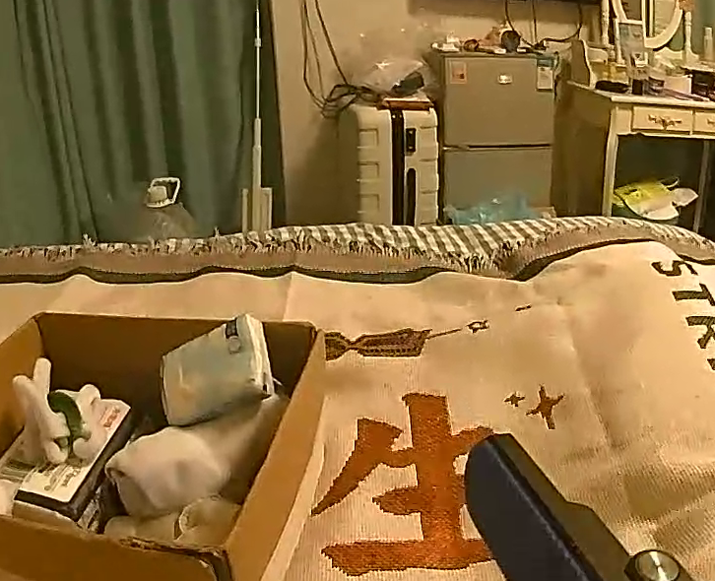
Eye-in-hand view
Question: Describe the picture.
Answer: A cardboard box of small items sits on a cream blanket with an orange character, with a suitcase, a small fridge and a white table in the background.

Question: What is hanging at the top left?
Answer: A green curtain.

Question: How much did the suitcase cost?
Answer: Can't tell from the photo.

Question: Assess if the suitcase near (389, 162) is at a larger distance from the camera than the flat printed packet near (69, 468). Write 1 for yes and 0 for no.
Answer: 1

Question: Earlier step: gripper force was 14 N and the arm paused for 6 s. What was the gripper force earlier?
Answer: 14 N.

